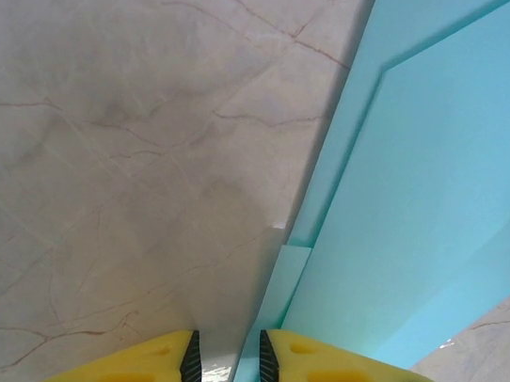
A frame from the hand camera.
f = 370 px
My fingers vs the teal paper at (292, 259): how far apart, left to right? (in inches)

Roughly 0.6 inches to the right for the teal paper at (292, 259).

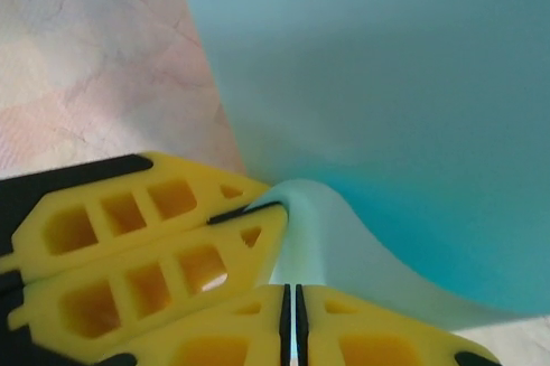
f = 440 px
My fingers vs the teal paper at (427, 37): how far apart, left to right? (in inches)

Roughly 0.9 inches to the right for the teal paper at (427, 37).

